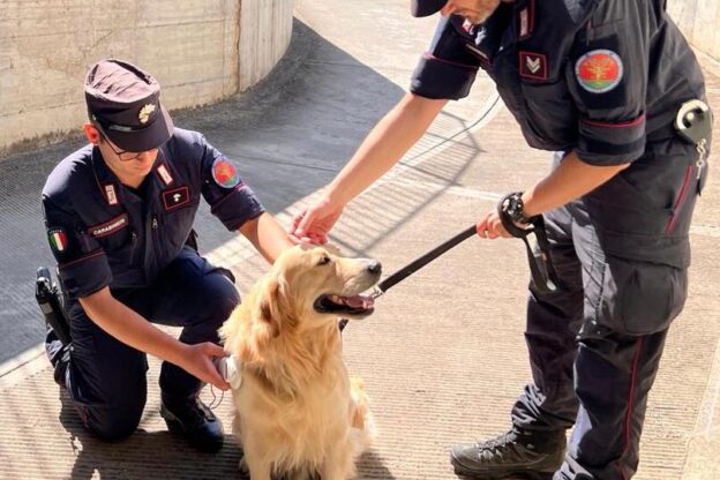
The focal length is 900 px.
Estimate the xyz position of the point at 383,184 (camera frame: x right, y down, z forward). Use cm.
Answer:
(16, -39, 628)

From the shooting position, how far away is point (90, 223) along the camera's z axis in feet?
10.1

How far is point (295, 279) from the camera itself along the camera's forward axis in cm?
282

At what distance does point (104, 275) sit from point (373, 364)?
4.68ft

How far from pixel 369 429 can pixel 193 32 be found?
4.89 metres

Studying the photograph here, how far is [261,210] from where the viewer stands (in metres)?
3.35

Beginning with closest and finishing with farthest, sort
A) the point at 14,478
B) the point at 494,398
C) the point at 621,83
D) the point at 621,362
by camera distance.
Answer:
the point at 621,83 < the point at 621,362 < the point at 14,478 < the point at 494,398

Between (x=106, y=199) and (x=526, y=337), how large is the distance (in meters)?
1.54

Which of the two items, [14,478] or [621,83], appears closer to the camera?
[621,83]

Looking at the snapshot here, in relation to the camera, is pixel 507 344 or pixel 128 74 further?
pixel 507 344

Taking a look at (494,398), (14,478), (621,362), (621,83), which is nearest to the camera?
(621,83)

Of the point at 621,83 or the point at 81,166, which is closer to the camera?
the point at 621,83

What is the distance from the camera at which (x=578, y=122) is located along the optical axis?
2.41m

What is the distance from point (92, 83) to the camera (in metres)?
3.05

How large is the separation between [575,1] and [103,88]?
5.19ft

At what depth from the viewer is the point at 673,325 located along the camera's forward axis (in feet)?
14.7

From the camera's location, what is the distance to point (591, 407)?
8.94ft

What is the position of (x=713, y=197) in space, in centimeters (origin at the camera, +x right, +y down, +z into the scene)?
(251, -30, 641)

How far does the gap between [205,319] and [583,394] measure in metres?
1.43

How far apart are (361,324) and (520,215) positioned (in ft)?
6.08

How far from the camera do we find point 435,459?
341cm

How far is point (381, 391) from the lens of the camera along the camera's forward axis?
382cm

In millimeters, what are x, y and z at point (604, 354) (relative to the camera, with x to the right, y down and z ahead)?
(719, 338, 2666)
